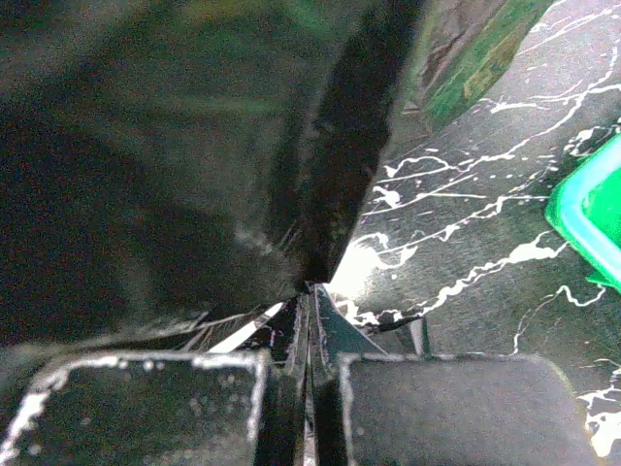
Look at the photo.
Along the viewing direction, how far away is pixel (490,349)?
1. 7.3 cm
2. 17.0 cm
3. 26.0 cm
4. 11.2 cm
3
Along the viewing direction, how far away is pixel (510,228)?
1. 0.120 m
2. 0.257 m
2
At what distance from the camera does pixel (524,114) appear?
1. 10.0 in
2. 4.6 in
1
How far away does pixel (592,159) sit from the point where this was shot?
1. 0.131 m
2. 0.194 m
2
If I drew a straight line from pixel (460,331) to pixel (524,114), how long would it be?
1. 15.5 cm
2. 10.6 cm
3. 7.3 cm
1
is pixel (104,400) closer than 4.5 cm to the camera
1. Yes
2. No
1
